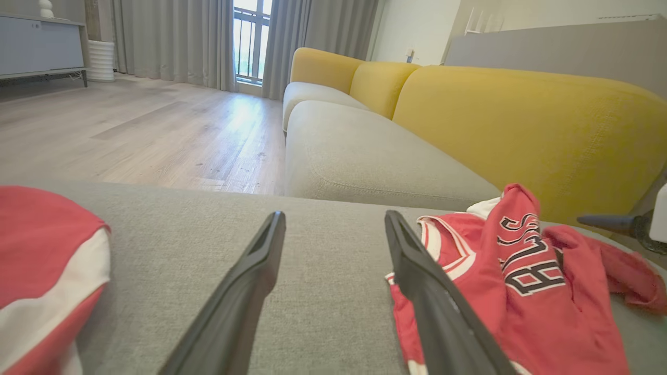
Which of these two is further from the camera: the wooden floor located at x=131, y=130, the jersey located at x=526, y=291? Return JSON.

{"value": "wooden floor"}

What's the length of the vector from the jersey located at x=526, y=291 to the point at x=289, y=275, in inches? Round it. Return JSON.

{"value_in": 8}

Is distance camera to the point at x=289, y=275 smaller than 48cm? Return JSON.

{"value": true}

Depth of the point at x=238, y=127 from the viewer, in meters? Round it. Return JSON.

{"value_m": 1.92}

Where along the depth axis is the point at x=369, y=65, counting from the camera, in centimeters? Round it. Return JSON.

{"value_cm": 215}

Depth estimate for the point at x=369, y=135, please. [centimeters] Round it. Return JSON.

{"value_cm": 85}

